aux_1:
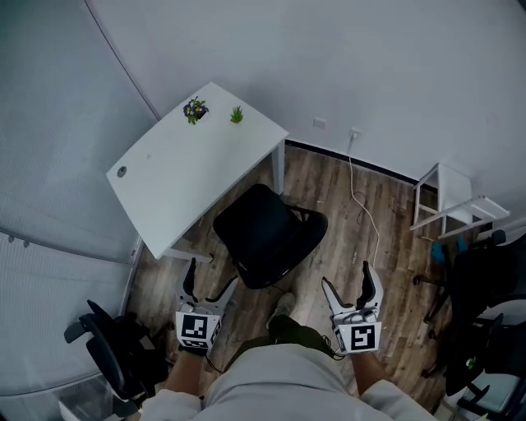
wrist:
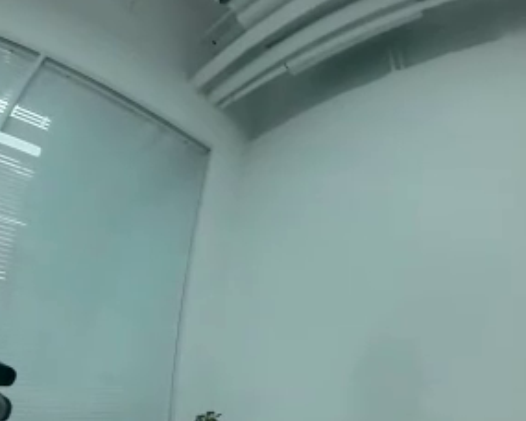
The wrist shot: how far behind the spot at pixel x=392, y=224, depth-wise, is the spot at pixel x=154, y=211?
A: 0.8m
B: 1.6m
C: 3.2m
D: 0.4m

D

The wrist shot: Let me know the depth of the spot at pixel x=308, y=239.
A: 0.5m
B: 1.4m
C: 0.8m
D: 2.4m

B

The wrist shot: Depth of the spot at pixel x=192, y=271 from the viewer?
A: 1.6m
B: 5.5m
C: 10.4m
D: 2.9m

A

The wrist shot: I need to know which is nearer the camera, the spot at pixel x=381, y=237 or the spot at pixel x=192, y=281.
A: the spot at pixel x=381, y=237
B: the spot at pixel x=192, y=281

A

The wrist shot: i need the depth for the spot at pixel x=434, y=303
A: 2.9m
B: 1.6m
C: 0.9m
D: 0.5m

C

